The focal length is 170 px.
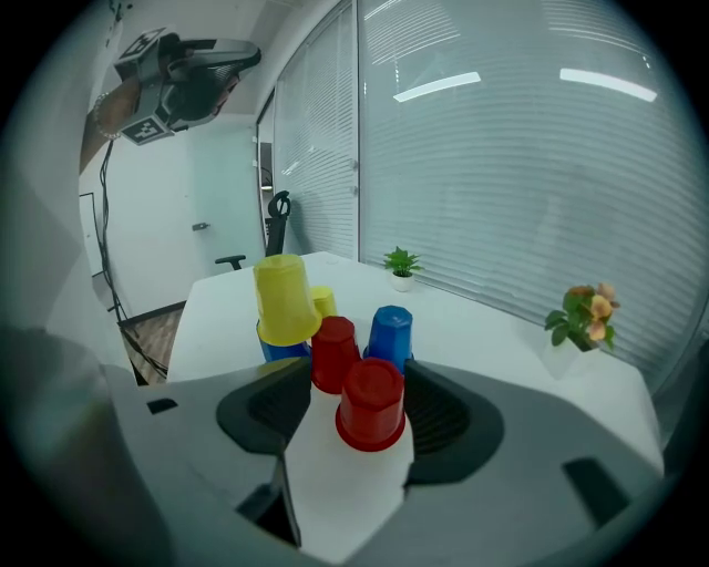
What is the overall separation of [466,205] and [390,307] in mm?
336

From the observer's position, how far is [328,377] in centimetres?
16.8

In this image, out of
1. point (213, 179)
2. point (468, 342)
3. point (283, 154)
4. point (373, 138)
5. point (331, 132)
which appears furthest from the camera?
point (213, 179)

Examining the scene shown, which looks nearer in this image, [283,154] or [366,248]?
[366,248]

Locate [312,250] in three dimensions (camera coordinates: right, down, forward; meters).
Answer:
(-0.251, -0.173, 0.959)

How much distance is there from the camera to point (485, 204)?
306 mm

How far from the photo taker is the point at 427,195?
0.41 meters

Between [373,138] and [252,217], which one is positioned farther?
[252,217]

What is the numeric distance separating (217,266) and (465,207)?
2437 mm

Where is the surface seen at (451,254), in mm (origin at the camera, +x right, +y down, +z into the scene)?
(250, -69, 403)

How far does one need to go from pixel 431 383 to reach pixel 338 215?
71.1 cm

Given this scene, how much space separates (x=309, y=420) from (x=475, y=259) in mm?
450

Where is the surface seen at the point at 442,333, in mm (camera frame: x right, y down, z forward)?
(152, 94, 268)

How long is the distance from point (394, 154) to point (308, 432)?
631 mm

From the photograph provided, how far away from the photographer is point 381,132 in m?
0.43

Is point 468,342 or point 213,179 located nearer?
point 468,342

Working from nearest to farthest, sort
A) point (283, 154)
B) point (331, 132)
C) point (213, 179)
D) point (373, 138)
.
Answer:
point (373, 138) → point (331, 132) → point (283, 154) → point (213, 179)

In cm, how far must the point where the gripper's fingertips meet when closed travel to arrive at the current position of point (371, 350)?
9.7

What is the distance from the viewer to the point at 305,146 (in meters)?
0.76

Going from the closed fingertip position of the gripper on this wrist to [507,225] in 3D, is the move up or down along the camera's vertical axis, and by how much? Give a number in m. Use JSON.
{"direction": "up", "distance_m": 0.173}

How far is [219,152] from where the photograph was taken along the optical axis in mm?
1388

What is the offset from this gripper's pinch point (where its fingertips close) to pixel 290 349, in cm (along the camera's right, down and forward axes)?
(-6.6, 2.5, 6.8)

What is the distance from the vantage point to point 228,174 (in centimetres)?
154.7

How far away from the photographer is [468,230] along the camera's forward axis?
0.36 m

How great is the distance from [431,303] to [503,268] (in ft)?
0.63

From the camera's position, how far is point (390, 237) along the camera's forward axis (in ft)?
1.75

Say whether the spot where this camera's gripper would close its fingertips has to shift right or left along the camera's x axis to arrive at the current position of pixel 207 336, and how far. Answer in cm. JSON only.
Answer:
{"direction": "left", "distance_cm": 27.8}
